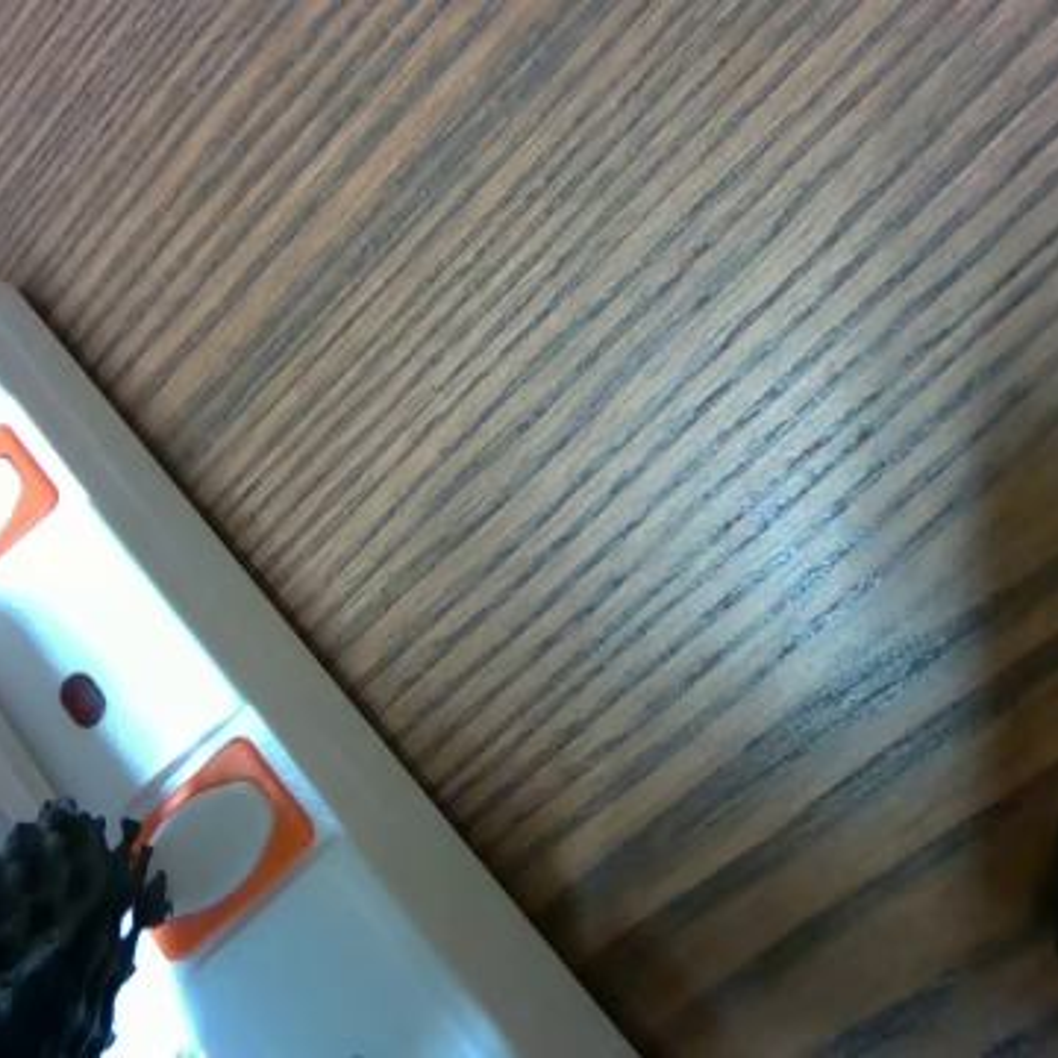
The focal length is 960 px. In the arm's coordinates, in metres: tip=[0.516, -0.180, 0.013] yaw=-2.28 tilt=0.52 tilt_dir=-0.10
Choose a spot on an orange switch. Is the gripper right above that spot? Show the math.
Orange switch: pixel (213, 839)
Spot straight below the gripper: (667, 814)
Gap right in the picture ~ -0.048 m
Gap up in the picture ~ -0.002 m
Picture right, in the arm's axes = (cos(yaw), sin(yaw)) = (cos(-2.28), sin(-2.28)) = (-0.651, -0.759)
Picture up, in the arm's axes = (-sin(yaw), cos(yaw)) = (0.759, -0.651)
Move = gap right * picture right + gap up * picture up = -0.048 * (-0.651, -0.759) + (-0.002) * (0.759, -0.651) = (0.030, 0.038) m
Target = tip + move = (0.516, -0.180) + (0.030, 0.038) = (0.546, -0.142) m
Length of the move = sqrt(0.030**2 + 0.038**2) = 0.048 m
Lined up (within 0.02 m)? 0.048 >= 0.02, so no
